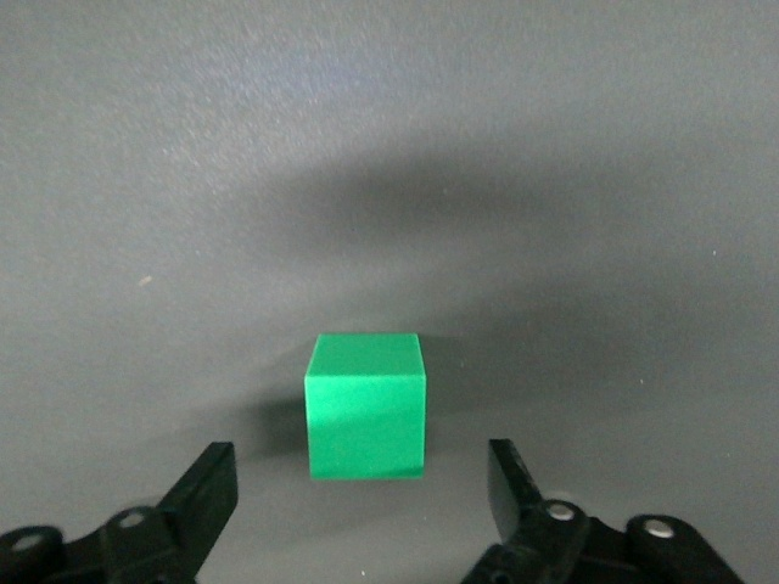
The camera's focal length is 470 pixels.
Confirm or deny: the green cube is wider than 2 cm. (yes/no)
Answer:
Yes
Estimate depth: the green cube. [cm] Roughly is fine. Just the number.
Answer:
14
